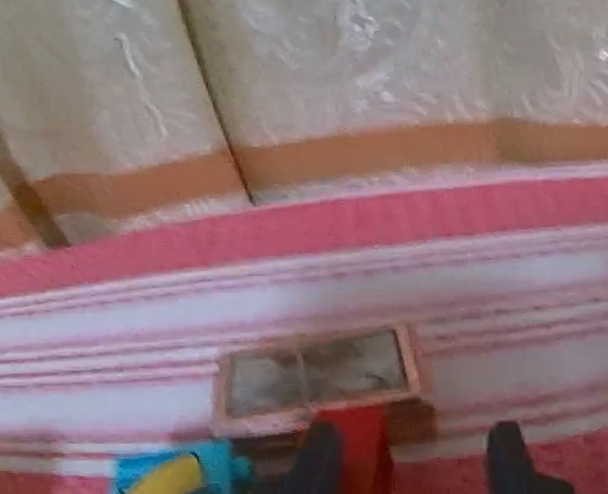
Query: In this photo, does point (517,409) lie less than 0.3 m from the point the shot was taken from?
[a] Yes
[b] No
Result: a
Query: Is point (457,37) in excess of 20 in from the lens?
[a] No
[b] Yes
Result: a
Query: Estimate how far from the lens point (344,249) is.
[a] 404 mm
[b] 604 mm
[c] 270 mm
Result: c
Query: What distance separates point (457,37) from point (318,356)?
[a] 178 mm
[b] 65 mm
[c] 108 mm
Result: a
